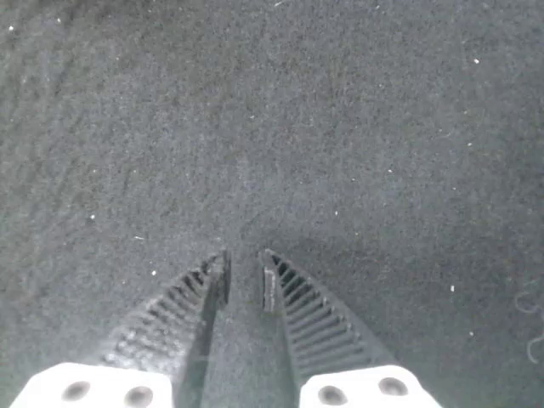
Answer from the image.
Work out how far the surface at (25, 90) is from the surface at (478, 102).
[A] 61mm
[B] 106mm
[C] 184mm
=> [C]
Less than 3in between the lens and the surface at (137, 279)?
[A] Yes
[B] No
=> [B]
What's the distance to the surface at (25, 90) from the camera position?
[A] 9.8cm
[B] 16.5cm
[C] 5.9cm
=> [B]
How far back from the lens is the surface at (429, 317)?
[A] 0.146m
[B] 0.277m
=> [A]
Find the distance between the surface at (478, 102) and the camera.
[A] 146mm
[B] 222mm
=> [A]
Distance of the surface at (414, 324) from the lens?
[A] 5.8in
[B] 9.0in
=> [A]
